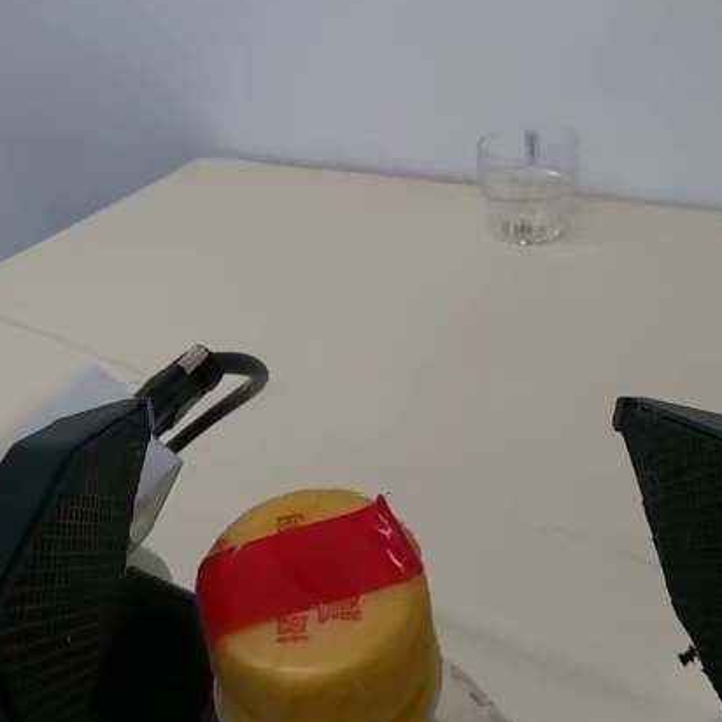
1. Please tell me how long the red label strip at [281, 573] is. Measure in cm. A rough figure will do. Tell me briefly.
It measures roughly 3 centimeters.
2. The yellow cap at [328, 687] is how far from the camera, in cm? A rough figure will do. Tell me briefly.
8 centimeters from the camera.
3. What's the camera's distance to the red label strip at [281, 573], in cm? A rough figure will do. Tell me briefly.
I'd say 9 centimeters.
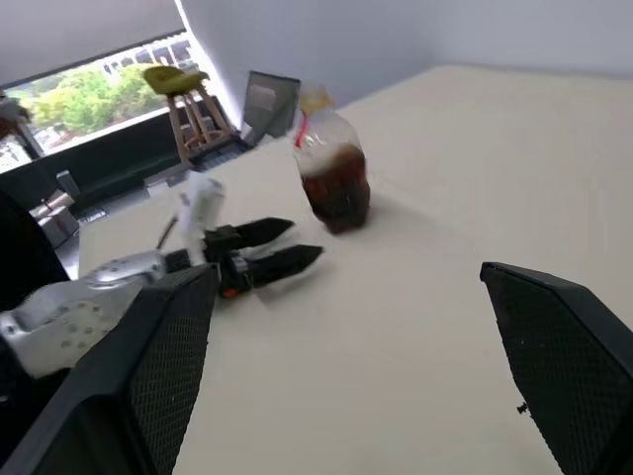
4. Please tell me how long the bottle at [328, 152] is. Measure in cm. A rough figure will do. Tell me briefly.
It measures roughly 15 centimeters.
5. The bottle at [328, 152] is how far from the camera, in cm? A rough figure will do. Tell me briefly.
38 centimeters from the camera.
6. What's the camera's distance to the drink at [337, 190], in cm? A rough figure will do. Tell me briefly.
I'd say 39 centimeters.
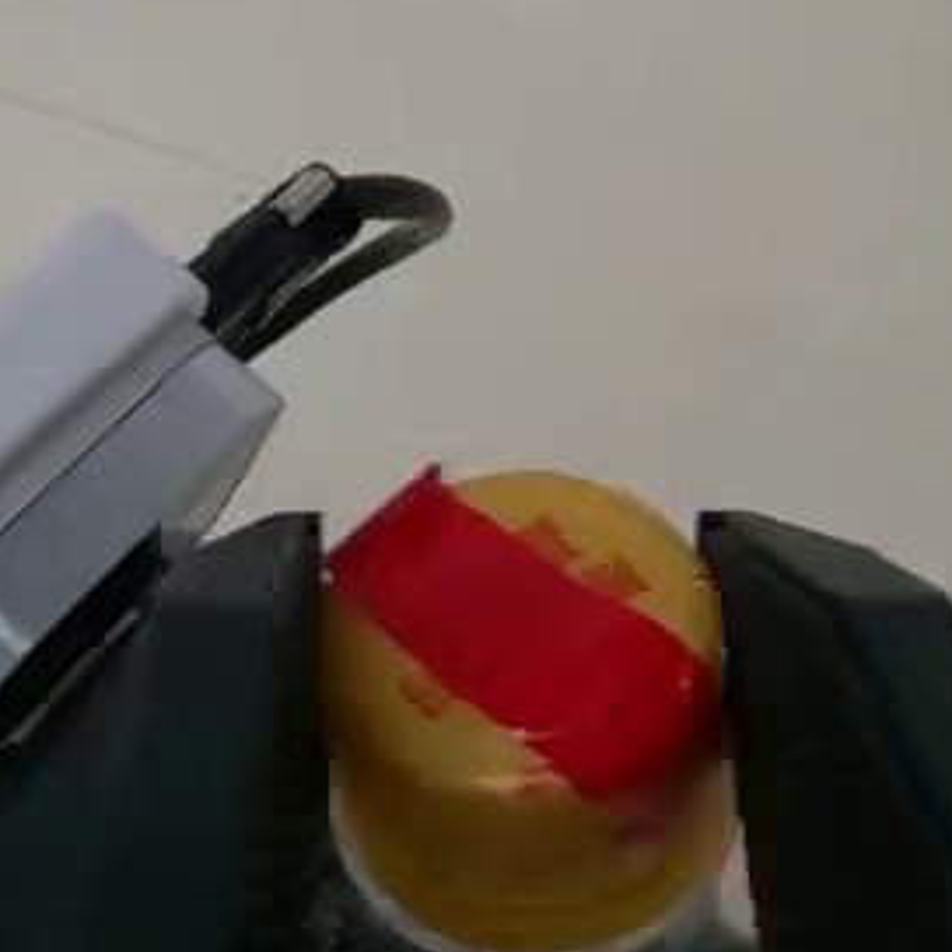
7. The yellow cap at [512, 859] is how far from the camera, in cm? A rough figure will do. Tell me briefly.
9 centimeters from the camera.
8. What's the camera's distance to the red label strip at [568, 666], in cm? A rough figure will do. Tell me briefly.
I'd say 9 centimeters.
